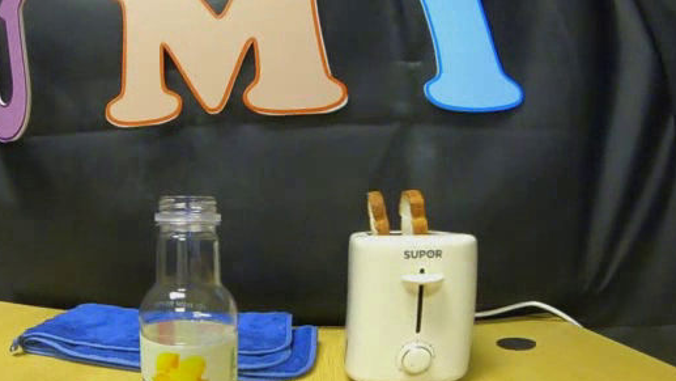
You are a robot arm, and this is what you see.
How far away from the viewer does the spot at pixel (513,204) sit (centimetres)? 60.1
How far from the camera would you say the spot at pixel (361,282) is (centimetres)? 37.9
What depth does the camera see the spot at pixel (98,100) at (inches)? 22.3
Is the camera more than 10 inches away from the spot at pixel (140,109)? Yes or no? yes
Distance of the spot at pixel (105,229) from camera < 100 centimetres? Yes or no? yes
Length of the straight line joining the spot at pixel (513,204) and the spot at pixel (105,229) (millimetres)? 636
